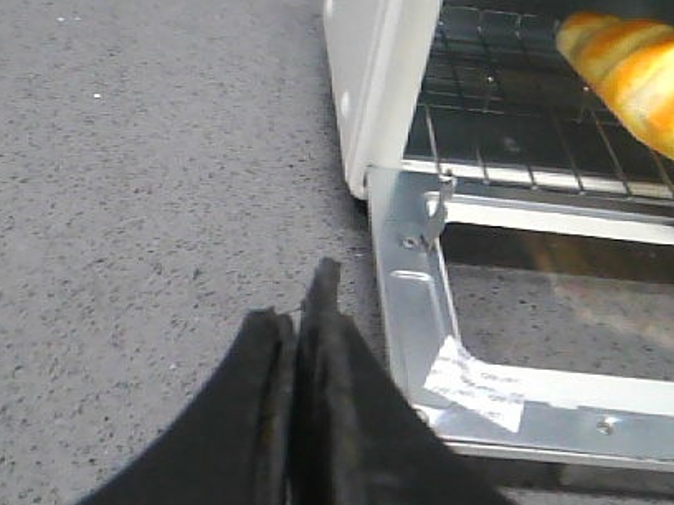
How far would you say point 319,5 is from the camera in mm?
649

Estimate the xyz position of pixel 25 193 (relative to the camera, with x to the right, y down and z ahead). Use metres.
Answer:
(-0.163, -0.031, 0.419)

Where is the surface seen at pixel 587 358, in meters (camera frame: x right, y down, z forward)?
(0.120, 0.050, 0.400)

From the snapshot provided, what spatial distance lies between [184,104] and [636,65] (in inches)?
10.51

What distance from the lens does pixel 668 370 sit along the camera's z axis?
15.89 inches

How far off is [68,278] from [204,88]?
0.633ft

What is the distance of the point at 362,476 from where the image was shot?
0.250 feet

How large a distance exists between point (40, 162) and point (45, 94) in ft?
0.229

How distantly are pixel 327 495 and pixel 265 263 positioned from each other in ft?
1.078

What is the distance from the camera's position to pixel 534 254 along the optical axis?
1.480 ft

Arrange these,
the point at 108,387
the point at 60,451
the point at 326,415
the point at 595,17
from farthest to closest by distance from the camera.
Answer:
1. the point at 595,17
2. the point at 108,387
3. the point at 60,451
4. the point at 326,415

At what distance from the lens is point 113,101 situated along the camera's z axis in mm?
497

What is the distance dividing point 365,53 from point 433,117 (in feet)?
0.356

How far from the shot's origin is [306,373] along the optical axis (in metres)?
0.115

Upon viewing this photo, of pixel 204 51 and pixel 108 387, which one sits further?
pixel 204 51

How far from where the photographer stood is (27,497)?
0.982 ft

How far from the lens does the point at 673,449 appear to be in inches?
12.71

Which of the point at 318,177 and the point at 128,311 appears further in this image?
the point at 318,177

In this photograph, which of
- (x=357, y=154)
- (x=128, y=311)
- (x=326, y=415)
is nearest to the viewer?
(x=326, y=415)

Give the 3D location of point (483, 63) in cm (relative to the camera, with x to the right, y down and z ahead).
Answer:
(10.1, -13.1, 55.6)

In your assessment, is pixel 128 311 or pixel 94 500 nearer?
pixel 94 500

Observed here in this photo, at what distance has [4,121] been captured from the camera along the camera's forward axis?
18.23 inches

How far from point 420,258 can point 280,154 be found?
0.145m
